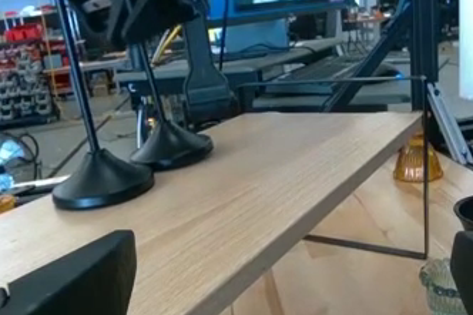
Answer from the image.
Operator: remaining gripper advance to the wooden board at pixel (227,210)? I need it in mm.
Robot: Something like 136 millimeters.
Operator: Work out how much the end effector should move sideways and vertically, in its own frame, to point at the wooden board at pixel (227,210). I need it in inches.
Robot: Move the gripper 1.0 inches left and 2.1 inches down.
